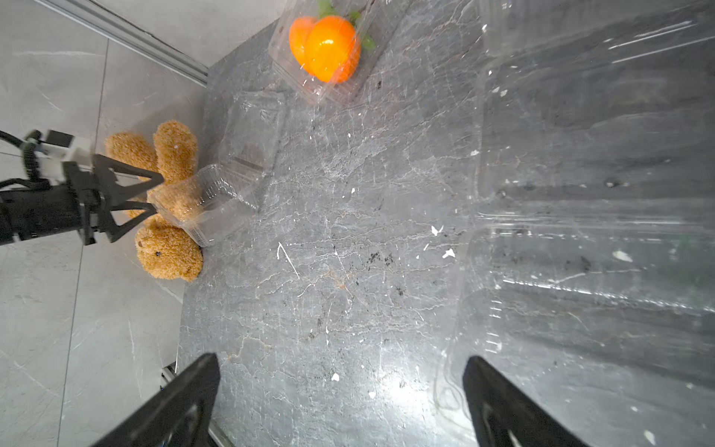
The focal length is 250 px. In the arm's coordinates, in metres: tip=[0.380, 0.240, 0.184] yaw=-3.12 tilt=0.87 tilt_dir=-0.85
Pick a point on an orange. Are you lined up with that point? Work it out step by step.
Orange: at (333, 42)
Going straight down, the gripper lands at: (459, 310)
Gap right in the picture ≈ -0.090 m
Gap up in the picture ≈ 0.254 m
Picture right, in the arm's axes = (cos(yaw), sin(yaw)) = (cos(-3.12), sin(-3.12)) = (-1.000, -0.022)
Picture up, in the arm's axes = (-sin(yaw), cos(yaw)) = (0.022, -1.000)
Move = gap right × picture right + gap up × picture up = -0.090 × (-1.000, -0.022) + 0.254 × (0.022, -1.000) = (0.096, -0.252) m
Goal = tip + move = (0.380, 0.240) + (0.096, -0.252) = (0.476, -0.012) m
Distance to move = √(0.096² + (-0.252)²) = 0.270 m
Lined up (within 0.02 m)? 0.270 ≥ 0.02, so no
